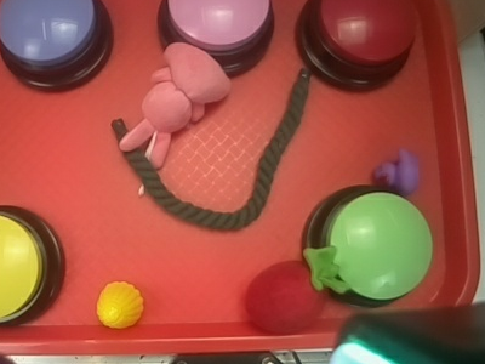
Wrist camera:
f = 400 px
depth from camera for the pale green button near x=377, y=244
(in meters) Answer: 0.255 m
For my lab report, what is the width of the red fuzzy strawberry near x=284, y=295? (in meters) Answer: 0.047 m
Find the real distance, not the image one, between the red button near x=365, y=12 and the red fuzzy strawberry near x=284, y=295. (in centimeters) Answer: 20.2 cm
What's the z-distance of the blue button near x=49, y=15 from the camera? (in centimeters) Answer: 26.4 cm
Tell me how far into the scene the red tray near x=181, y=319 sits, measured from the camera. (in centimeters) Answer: 28.5 cm
